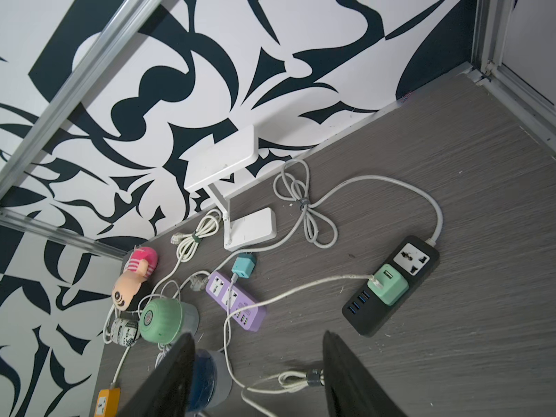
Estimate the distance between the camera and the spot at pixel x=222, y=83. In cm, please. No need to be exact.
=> 47
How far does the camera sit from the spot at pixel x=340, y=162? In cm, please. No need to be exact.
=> 54
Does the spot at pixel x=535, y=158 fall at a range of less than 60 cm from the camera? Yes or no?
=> Yes.
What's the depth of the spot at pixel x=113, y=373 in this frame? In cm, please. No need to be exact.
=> 66
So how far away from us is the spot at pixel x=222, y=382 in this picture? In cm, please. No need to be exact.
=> 41
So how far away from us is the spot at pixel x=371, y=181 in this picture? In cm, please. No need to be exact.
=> 48
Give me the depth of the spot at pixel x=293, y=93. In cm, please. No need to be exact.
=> 50
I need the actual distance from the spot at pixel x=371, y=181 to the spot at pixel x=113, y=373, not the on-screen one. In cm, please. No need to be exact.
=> 86
